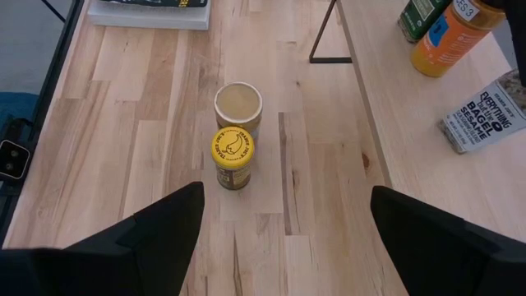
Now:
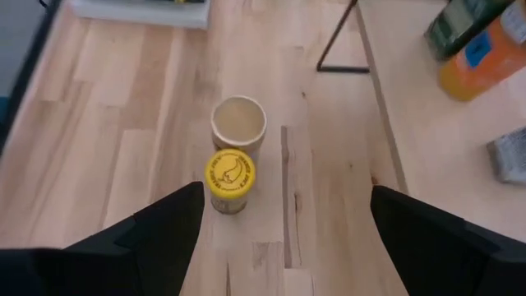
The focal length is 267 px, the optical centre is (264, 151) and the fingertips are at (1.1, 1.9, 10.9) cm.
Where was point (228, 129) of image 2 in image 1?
[229, 110]
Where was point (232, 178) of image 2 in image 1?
[234, 150]
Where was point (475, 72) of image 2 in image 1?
[438, 50]
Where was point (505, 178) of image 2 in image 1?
[461, 150]
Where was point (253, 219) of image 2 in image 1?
[255, 193]
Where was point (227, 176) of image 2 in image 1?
[230, 148]
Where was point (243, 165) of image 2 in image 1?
[243, 139]
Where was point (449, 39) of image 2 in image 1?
[417, 24]
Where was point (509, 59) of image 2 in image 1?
[463, 36]
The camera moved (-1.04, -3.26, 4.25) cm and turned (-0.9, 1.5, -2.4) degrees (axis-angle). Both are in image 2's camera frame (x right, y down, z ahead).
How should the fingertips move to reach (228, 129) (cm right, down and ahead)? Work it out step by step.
In image 1: (229, 110)
Lens distortion: small
Corrected for the turn = (229, 110) rotated by (0.9, -1.5, 2.4) degrees = (224, 104)
Shift in y = 104 − 129 = -25 px
Pixels from centre = 104 − 151 = -47 px
Depth = (focal length × move down − pixels from centre × move ahead) ÷ shift = (267 × (-3.26) − (-47) × 4.25) ÷ (-25) = (-870.42 − (-199.75)) ÷ (-25) = -670.67 ÷ (-25) = 26.8 cm
Right of the camera = (x − centre x) × depth ÷ focal length = (228 − 264) × 26.8 ÷ 267 = -3.6 cm
Down from the camera = (y − centre y) × depth ÷ focal length = (129 − 151) × 26.8 ÷ 267 = -2.2 cm
Offset = (right, down, depth) − fingertips = (-3.6, -2.2, 26.8) − (1.1, 1.9, 10.9) = (-4.7, -4.1, 15.9) cm
If I closed now, would that point be between the fingertips? no
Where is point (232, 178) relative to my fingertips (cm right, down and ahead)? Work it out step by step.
In image 1: (234, 150)
Lens distortion: small
Corrected for the turn = (234, 150) rotated by (0.9, -1.5, 2.4) degrees = (227, 144)
Shift in y = 144 − 178 = -34 px
Pixels from centre = 144 − 151 = -7 px
Depth = (focal length × move down − pixels from centre × move ahead) ÷ shift = (267 × (-3.26) − (-7) × 4.25) ÷ (-34) = (-870.42 − (-29.75)) ÷ (-34) = -840.67 ÷ (-34) = 24.7 cm
Right of the camera = (x − centre x) × depth ÷ focal length = (232 − 264) × 24.7 ÷ 267 = -3.0 cm
Down from the camera = (y − centre y) × depth ÷ focal length = (178 − 151) × 24.7 ÷ 267 = 2.5 cm
Offset = (right, down, depth) − fingertips = (-3.0, 2.5, 24.7) − (1.1, 1.9, 10.9) = (-4.1, 0.6, 13.8) cm
If I closed now, would that point be between the fingertips? no
